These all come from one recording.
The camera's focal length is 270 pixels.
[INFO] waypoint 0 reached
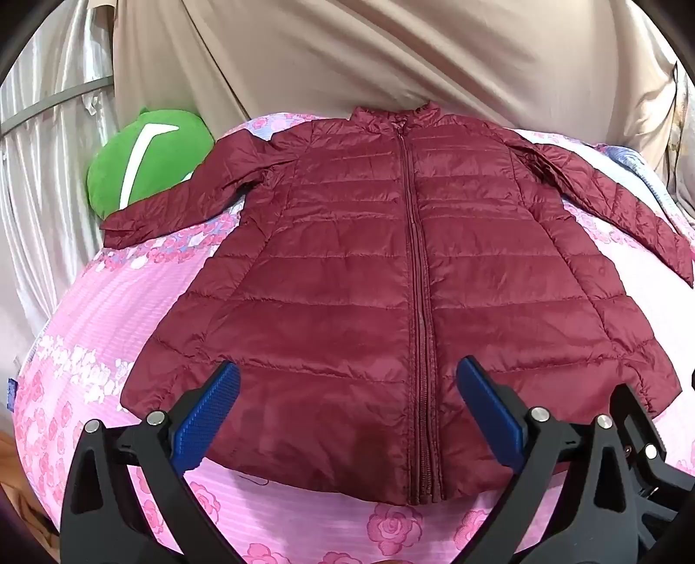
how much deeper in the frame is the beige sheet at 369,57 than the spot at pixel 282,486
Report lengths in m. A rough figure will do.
0.26 metres
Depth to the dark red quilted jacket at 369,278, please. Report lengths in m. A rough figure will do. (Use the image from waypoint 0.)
0.23 metres
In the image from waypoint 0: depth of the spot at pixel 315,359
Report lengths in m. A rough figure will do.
0.17 metres
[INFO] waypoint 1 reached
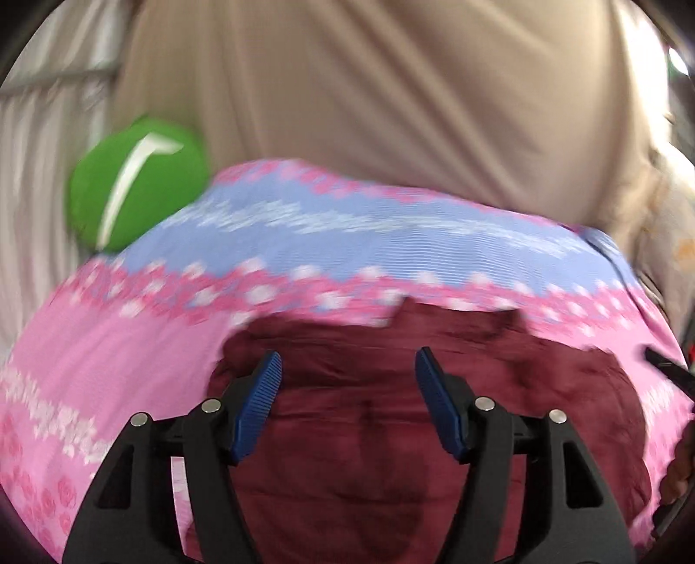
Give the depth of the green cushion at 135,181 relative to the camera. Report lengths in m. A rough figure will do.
0.40 metres
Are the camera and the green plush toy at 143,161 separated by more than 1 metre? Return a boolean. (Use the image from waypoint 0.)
false
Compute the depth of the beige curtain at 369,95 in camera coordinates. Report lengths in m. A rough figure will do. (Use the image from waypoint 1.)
0.44 metres
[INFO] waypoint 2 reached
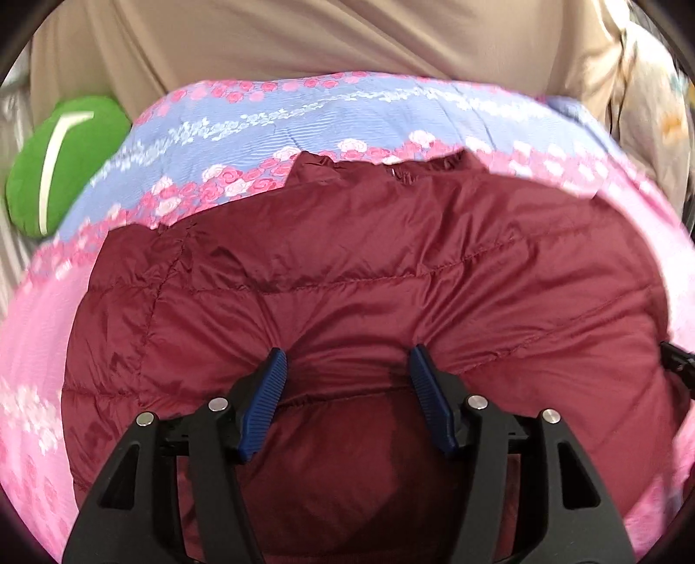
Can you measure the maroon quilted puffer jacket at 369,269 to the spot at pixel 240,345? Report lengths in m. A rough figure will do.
0.07 metres
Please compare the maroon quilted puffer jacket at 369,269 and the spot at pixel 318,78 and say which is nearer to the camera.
the maroon quilted puffer jacket at 369,269
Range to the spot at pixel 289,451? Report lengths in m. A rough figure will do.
0.09 metres
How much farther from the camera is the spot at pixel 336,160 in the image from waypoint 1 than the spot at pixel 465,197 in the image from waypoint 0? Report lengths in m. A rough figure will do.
0.25 metres
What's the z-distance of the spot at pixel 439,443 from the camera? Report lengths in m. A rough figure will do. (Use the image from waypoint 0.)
0.12 metres
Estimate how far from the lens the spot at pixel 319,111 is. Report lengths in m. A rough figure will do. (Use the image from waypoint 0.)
0.52 metres
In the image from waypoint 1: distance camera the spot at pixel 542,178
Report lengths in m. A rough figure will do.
0.52 metres
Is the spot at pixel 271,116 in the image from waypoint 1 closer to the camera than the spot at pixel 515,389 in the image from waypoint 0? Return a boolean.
false
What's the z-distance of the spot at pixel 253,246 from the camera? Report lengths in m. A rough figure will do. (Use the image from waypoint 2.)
0.14 metres
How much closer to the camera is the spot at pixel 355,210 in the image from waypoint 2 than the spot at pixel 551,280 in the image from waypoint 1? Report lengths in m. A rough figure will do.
0.29 metres
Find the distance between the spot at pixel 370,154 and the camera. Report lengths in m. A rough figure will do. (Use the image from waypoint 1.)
0.55 metres
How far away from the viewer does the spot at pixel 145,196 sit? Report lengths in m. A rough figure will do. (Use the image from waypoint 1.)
0.42 metres
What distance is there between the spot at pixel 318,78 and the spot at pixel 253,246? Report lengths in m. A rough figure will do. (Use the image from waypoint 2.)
0.51 metres
